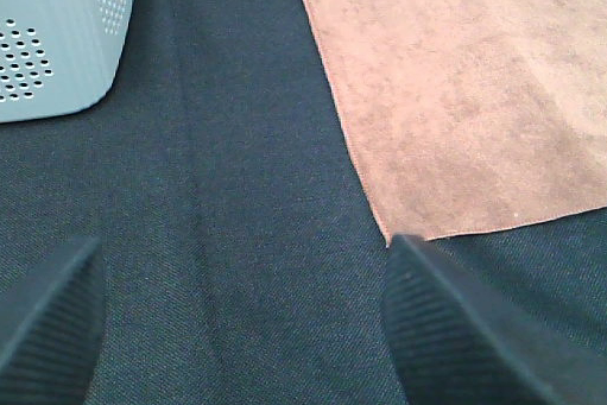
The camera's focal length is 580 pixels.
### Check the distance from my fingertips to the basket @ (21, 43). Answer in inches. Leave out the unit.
12.9

